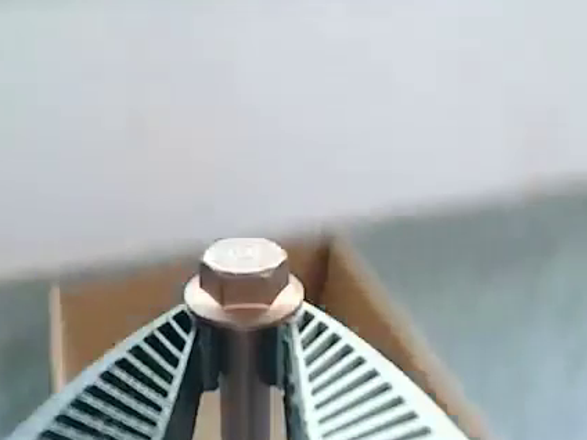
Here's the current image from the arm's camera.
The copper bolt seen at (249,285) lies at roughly 11.2cm from the camera.
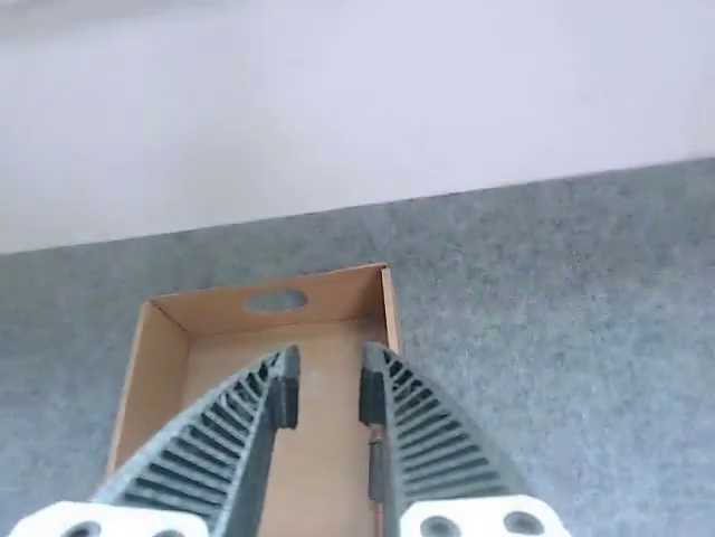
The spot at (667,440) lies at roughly 31.9cm from the camera.
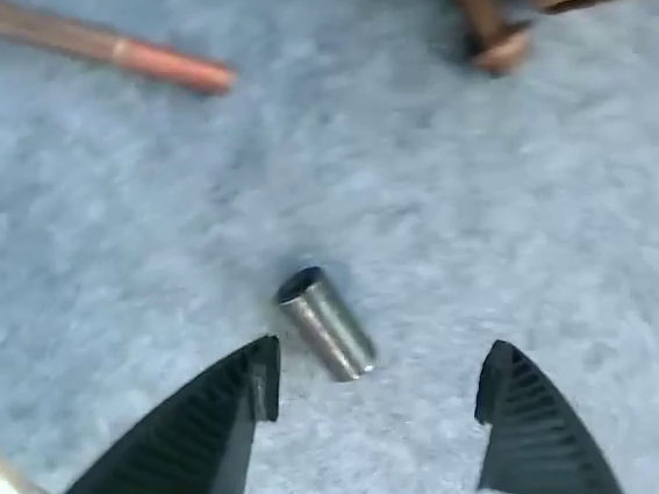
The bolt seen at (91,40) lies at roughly 13.6cm from the camera.
